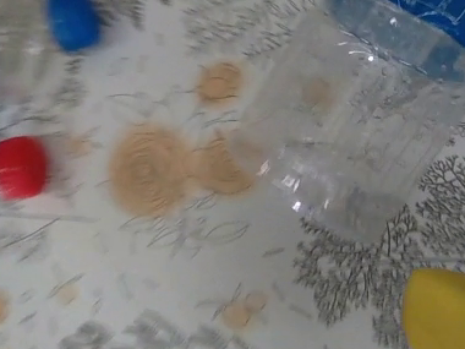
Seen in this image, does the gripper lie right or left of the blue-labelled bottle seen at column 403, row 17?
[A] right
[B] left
[B] left
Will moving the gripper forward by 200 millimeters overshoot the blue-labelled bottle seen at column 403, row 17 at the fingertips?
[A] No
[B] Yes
[B] Yes
